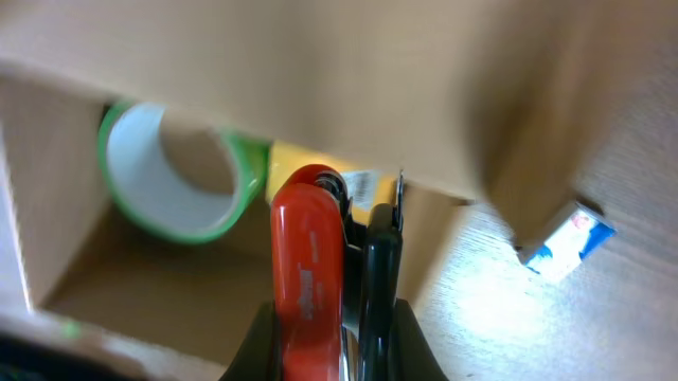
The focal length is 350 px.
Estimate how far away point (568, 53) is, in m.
0.187
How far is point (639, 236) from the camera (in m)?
0.227
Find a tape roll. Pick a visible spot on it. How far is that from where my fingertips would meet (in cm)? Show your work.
Where the fingertips would meet: pixel (335, 315), depth: about 9.5 cm
Tape roll: pixel (184, 210), depth: about 21.6 cm
Ahead = object depth - fingertip depth = 21.6 - 9.5 = 12.1 cm
Right of the fingertips: about -9.5 cm
Down from the fingertips: about -2.2 cm
Straight-line distance = sqrt(ahead^2 + right^2 + down^2) = sqrt(12.1^2 + (-9.5)^2 + (-2.2)^2) = 15.5 cm
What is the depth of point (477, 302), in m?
0.267
